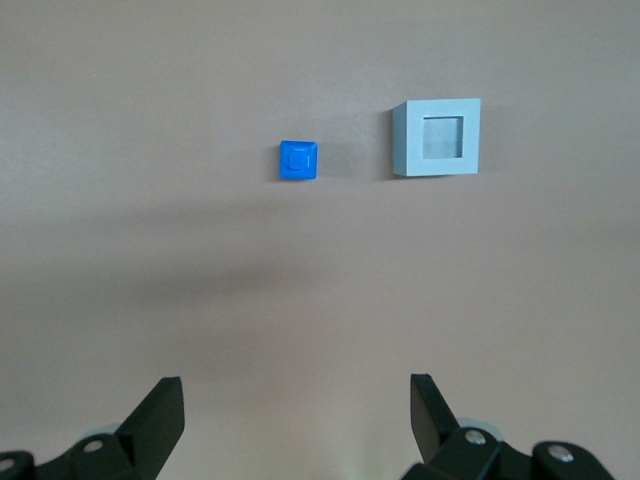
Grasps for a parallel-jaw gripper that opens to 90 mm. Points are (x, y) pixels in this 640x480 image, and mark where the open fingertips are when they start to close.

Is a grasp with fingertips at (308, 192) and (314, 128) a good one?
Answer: Yes

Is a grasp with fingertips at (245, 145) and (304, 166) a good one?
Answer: No

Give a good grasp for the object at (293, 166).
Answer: [[273, 159], [324, 160]]

